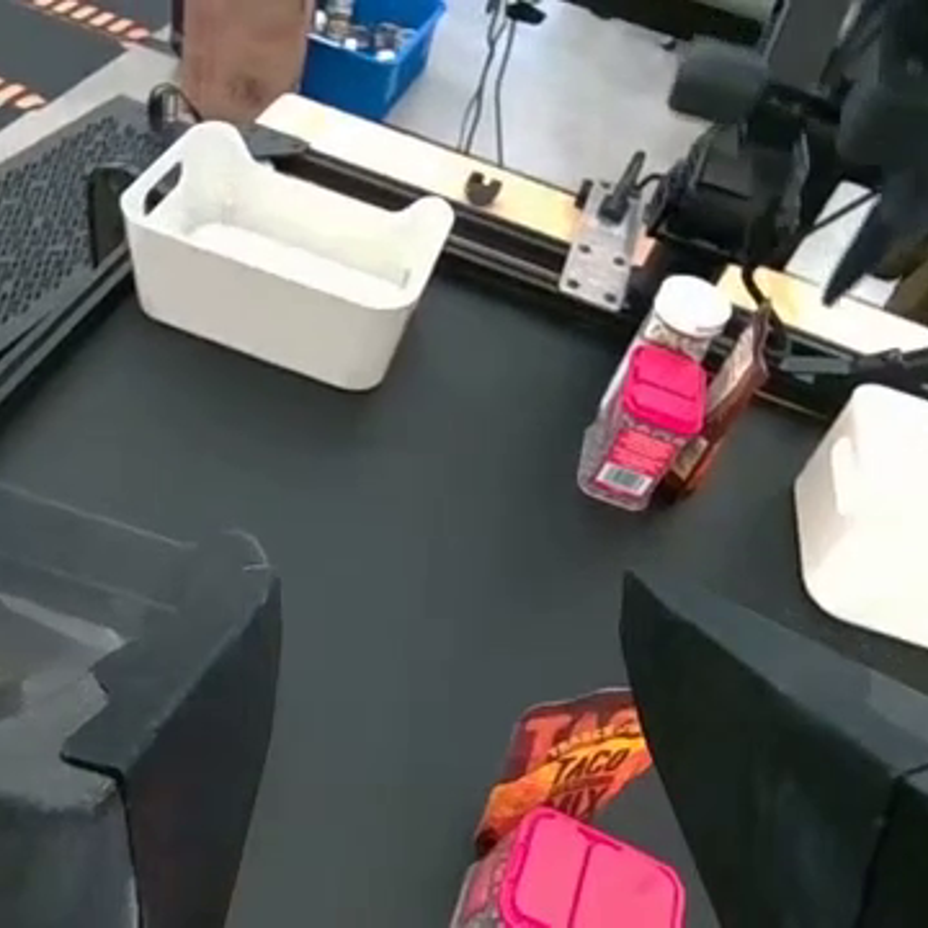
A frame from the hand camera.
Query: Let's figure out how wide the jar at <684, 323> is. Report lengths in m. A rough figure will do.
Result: The real width of the jar at <684, 323> is roughly 0.04 meters.
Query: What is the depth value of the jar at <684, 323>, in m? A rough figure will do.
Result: Judging by eye, the jar at <684, 323> is 0.51 meters from the camera.
